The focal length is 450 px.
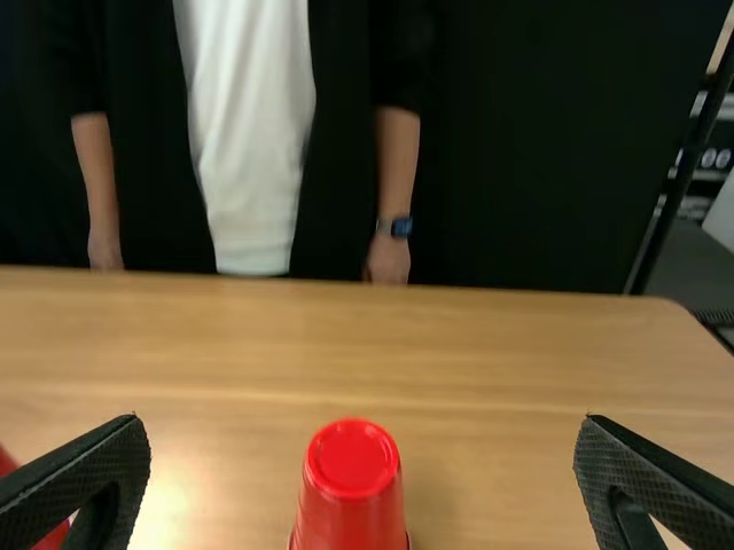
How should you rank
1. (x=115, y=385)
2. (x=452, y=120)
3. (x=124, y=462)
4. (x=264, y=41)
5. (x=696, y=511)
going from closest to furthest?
(x=696, y=511) < (x=124, y=462) < (x=115, y=385) < (x=264, y=41) < (x=452, y=120)

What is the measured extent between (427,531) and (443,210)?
0.61m

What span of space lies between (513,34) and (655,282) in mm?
1087

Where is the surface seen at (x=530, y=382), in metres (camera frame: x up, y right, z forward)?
(-0.121, 0.195, 0.508)

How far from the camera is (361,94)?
613 mm

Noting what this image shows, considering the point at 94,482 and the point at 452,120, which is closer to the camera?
the point at 94,482

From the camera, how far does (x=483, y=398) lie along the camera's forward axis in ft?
1.59

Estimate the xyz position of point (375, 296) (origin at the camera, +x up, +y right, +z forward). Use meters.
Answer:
(-0.028, 0.023, 0.648)

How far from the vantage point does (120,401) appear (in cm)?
46.8

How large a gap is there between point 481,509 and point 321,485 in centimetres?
18.1

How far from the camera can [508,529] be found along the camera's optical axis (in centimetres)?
36.3

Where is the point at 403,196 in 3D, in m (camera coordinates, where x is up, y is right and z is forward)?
(0.126, 0.068, 0.699)

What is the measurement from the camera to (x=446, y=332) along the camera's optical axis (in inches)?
22.86

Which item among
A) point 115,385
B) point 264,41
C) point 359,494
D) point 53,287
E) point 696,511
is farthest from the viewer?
point 53,287

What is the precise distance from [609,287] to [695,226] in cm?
126.6

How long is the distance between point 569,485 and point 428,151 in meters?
0.58

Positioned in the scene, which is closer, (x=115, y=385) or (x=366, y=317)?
(x=115, y=385)

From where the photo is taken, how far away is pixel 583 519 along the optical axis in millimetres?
371

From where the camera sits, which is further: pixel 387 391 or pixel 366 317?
pixel 366 317

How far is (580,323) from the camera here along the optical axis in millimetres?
604

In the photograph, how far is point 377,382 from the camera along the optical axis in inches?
19.84

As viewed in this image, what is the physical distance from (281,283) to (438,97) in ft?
1.36

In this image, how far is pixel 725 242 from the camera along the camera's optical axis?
1.80 m
